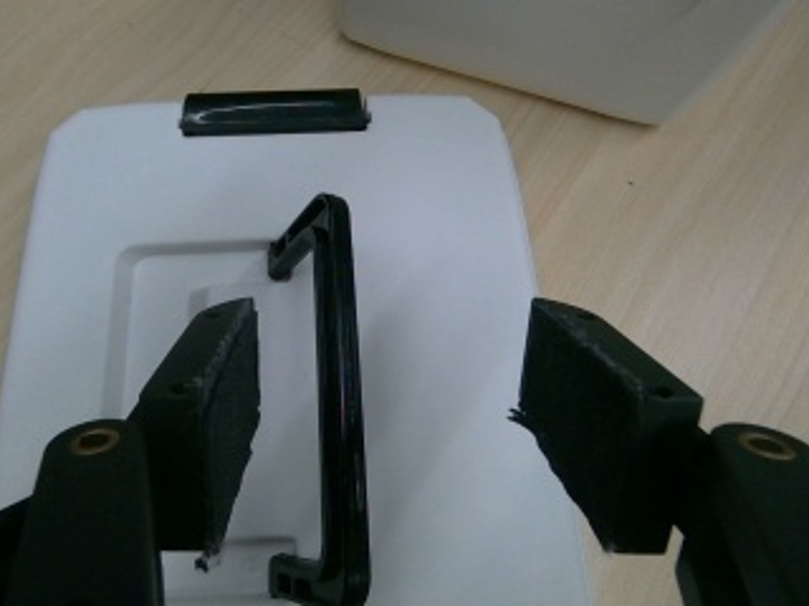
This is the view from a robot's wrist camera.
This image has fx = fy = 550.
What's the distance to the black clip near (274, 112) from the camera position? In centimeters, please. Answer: Looks like 20.2 cm.
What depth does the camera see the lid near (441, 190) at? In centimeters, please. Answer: Its depth is about 19.6 cm.
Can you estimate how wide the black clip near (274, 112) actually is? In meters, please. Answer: I'd estimate 0.015 m.
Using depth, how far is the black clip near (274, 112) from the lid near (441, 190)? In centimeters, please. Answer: Around 6.8 cm, point to point.
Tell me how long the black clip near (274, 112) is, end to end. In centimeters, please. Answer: Roughly 6.7 cm at its longest.
